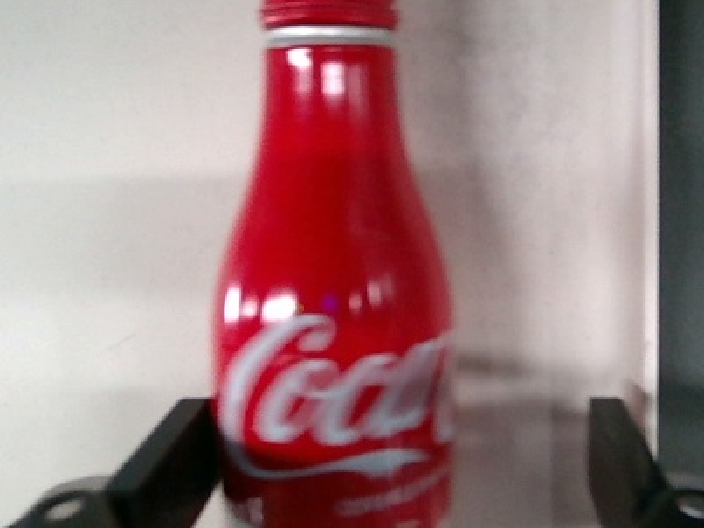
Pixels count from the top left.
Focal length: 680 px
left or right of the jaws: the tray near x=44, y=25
left
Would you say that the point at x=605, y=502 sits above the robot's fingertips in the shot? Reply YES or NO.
NO
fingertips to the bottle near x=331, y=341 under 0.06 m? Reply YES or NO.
YES
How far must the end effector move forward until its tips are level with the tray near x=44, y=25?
60 mm
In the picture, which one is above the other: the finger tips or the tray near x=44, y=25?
the tray near x=44, y=25
